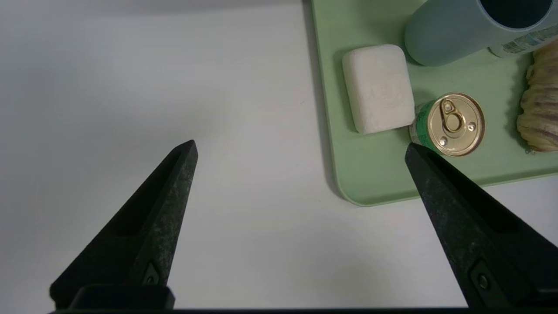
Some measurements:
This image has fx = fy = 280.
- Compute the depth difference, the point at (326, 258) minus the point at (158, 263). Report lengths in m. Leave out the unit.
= 0.216
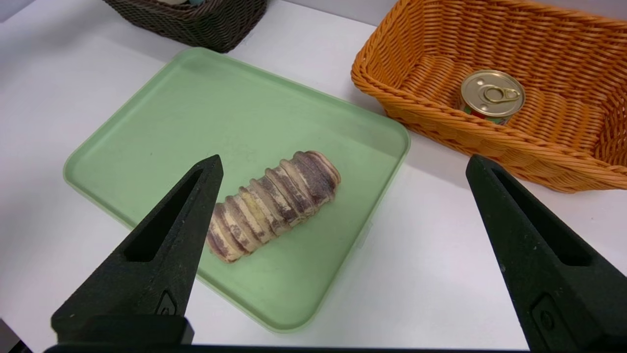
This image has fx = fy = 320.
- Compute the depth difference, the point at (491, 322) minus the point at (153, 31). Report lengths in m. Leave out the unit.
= -0.253
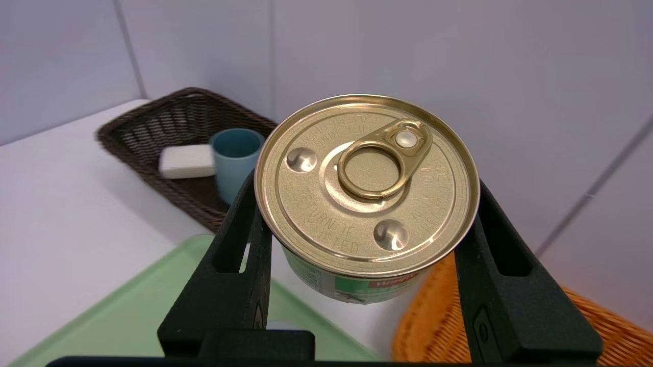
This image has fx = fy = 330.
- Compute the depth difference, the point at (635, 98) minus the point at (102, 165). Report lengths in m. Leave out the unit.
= -0.313
